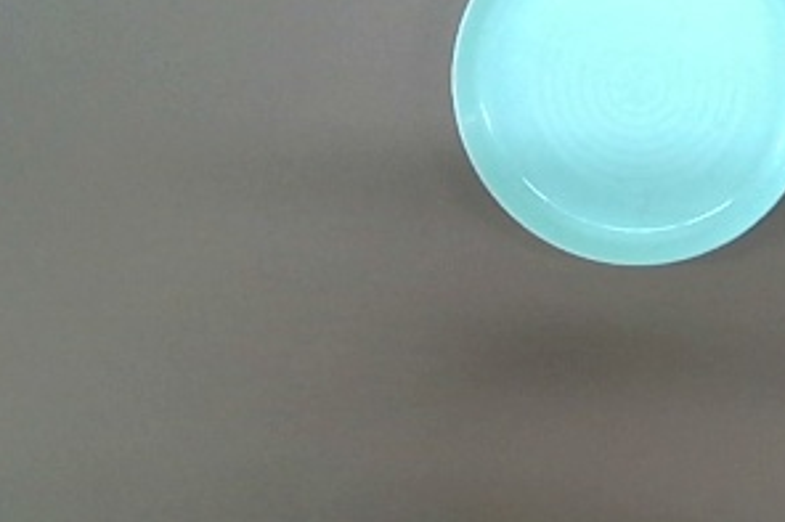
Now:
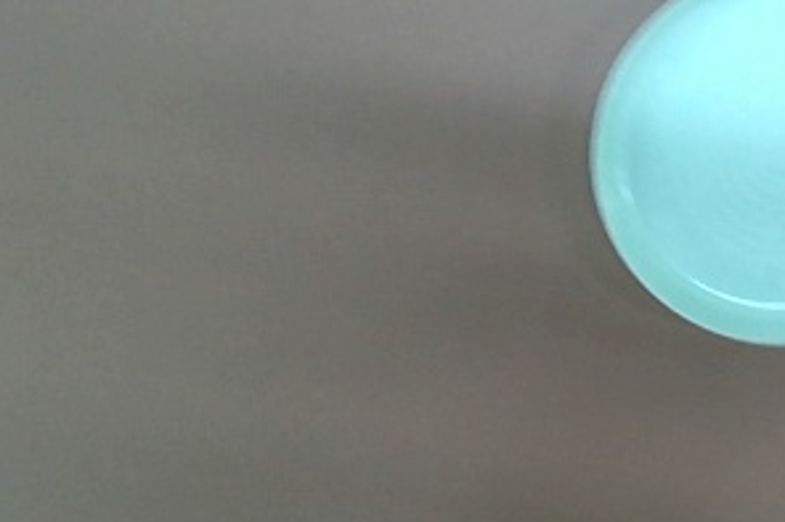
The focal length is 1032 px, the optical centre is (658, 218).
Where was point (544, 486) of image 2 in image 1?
[463, 429]
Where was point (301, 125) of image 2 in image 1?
[186, 113]
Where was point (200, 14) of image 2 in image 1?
[79, 21]
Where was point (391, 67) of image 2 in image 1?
[260, 48]
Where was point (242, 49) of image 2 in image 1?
[122, 48]
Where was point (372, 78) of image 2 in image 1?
[245, 60]
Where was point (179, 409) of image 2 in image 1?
[112, 396]
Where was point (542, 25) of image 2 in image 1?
out of view
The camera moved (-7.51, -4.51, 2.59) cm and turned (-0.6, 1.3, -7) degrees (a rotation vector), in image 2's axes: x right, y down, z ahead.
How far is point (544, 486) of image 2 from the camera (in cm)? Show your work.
In image 1: (463, 429)
Lens distortion: small
Corrected for the turn = (463, 429) rotated by (0.6, -1.3, 7) degrees = (415, 392)
Parallax in x = 415 − 544 = -129 px
Pixels from centre = 415 − 658 = -243 px
Depth = (focal length × move right − pixels from centre × move ahead) / parallax = (1032 × (-7.51) − (-243) × 2.59) / (-129) = (-7750.32 − (-629.37)) / (-129) = -7120.95 / (-129) = 55.2 cm
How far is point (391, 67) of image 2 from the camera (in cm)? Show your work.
In image 1: (260, 48)
Lens distortion: small
Corrected for the turn = (260, 48) rotated by (0.6, -1.3, 7) degrees = (257, -14)
Parallax in x = 257 − 391 = -134 px
Pixels from centre = 257 − 658 = -401 px
Depth = (focal length × move right − pixels from centre × move ahead) / parallax = (1032 × (-7.51) − (-401) × 2.59) / (-134) = (-7750.32 − (-1038.59)) / (-134) = -6711.73 / (-134) = 50.1 cm
